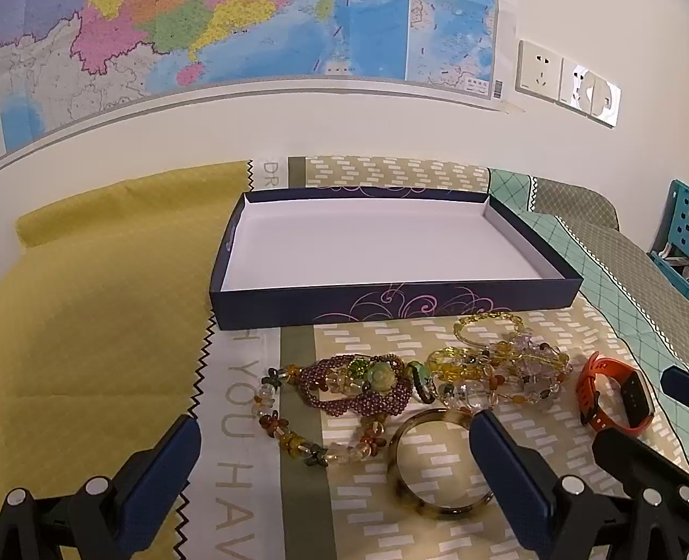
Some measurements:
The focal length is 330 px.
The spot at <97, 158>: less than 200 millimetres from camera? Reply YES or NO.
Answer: NO
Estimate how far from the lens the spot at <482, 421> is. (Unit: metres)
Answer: Looks like 0.10 metres.
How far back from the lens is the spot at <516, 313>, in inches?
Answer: The spot at <516, 313> sits about 10 inches away.
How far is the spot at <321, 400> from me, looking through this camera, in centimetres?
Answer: Somewhere near 17 centimetres.
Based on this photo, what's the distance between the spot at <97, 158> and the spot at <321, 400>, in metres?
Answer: Somewhere around 0.47 metres.
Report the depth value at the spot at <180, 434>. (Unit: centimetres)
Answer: Estimated at 8 centimetres.
